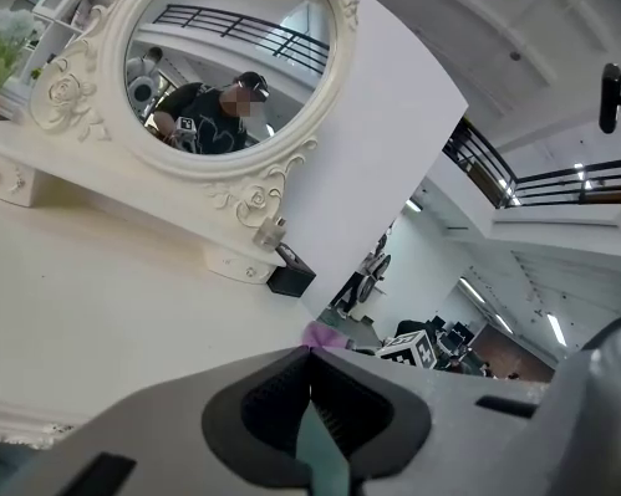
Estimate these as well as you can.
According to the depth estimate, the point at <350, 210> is 0.660 m from the camera.
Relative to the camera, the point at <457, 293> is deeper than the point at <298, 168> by 3.071 m.
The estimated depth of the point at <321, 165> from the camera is 0.536 m.
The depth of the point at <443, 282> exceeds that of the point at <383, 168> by 2.740 m.
